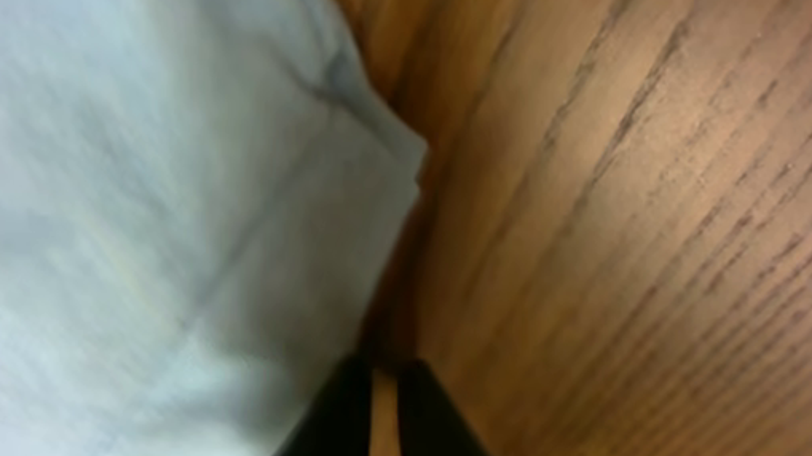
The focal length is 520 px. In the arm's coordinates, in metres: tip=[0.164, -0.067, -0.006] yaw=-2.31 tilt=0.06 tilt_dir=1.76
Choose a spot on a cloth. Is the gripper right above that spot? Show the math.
Cloth: pixel (149, 155)
Going straight down, the gripper lands at: (383, 364)
Gap right in the image ≈ -0.037 m
Gap up in the image ≈ 0.042 m
Image right, in the arm's axes = (cos(yaw), sin(yaw)) = (cos(-2.31), sin(-2.31)) = (-0.674, -0.739)
Image up, in the arm's axes = (-sin(yaw), cos(yaw)) = (0.739, -0.674)
Move = gap right × image right + gap up × image up = -0.037 × (-0.674, -0.739) + 0.042 × (0.739, -0.674) = (0.056, -0.001) m
Target = tip + move = (0.164, -0.067) + (0.056, -0.001) = (0.220, -0.068) m
Distance to move = √(0.056² + (-0.001)²) = 0.056 m
Lined up (within 0.02 m)? 0.056 ≥ 0.02, so no
